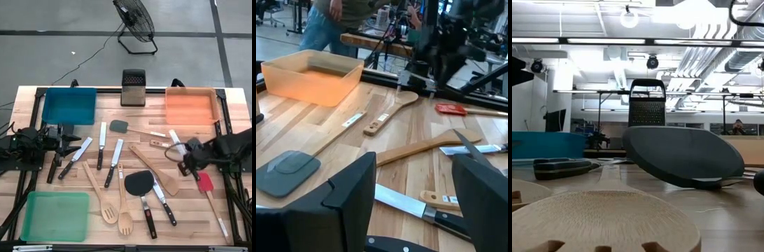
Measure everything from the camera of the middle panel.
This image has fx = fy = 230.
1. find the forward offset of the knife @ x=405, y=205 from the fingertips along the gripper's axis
Approximately 5.9 in.
